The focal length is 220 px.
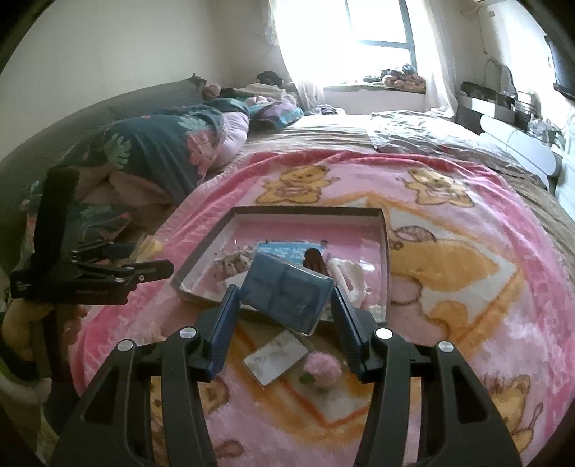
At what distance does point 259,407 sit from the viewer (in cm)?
17.5

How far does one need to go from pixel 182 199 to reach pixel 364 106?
101.91 inches

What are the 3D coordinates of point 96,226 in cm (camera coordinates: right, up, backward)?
(-45.5, 2.2, -38.5)

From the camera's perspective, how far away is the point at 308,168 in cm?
62.6

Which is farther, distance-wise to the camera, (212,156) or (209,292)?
(212,156)

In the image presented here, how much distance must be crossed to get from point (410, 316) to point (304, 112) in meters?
2.443

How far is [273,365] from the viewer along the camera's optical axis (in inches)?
8.19

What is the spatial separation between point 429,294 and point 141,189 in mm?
704

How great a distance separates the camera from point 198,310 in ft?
0.972

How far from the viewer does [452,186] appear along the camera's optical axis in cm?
44.7

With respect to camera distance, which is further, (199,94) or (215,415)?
(199,94)

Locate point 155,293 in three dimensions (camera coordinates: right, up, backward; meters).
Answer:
(-0.233, -0.103, -0.337)

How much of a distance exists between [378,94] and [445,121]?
4.292 ft

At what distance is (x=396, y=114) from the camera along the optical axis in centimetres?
129.2

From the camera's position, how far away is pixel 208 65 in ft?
6.126

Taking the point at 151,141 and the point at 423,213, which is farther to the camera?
the point at 151,141

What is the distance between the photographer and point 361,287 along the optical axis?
0.826 ft

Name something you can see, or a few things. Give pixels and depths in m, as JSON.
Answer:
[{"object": "small flat packet", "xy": [276, 355], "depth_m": 0.216}, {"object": "small blue rectangular box", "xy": [284, 293], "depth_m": 0.106}, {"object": "floral quilt", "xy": [161, 143], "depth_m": 0.476}, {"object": "pink pompom", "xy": [322, 370], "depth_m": 0.176}]
